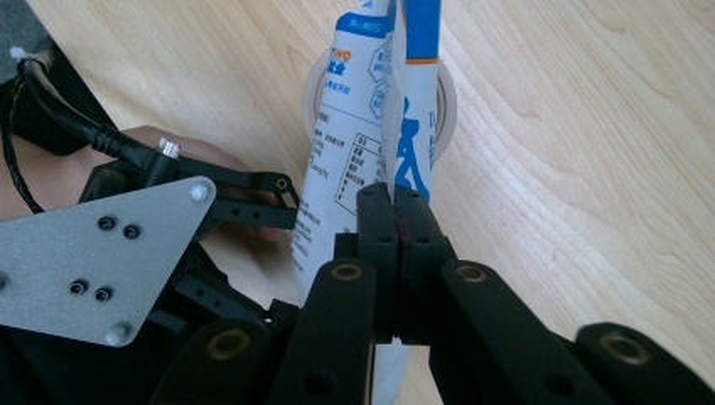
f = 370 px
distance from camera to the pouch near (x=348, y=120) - 0.141 m
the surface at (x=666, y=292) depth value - 0.286 m
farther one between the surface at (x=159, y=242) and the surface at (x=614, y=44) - the surface at (x=614, y=44)
